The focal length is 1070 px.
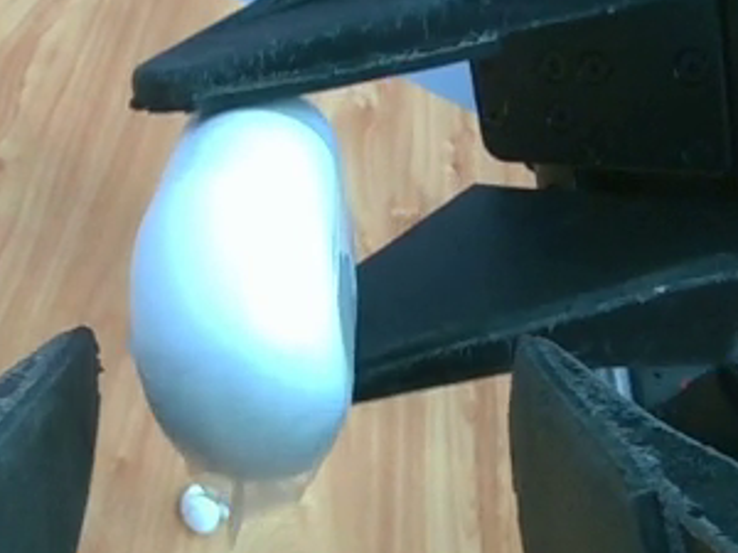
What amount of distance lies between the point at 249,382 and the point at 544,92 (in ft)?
0.344

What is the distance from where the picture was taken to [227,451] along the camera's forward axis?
0.390 ft

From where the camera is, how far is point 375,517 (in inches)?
21.06

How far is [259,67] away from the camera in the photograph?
0.454ft

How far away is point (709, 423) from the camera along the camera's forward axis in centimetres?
63.9

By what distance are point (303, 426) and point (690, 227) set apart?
0.278ft

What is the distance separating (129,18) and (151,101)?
586 millimetres

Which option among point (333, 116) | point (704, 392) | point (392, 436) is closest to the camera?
point (392, 436)

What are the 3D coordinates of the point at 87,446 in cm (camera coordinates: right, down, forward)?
(-3.9, 2.3, 14.6)

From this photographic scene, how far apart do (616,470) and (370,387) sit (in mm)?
57

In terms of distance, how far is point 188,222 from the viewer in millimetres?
120

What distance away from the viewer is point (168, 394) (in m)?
0.118

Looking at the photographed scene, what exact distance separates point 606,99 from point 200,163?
0.297ft

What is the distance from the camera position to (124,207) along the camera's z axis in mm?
581

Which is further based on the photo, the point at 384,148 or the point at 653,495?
the point at 384,148

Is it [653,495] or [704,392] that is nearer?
[653,495]

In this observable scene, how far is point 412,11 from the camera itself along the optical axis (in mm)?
140

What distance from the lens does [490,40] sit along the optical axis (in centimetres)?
14.2

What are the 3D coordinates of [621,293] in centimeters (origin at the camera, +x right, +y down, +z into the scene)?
(3.7, 0.2, 16.0)

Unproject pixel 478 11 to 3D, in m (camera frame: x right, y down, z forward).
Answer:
(0.014, -0.035, 0.140)

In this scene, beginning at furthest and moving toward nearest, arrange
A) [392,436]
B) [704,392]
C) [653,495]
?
[704,392] > [392,436] > [653,495]

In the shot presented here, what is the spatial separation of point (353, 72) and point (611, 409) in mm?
56
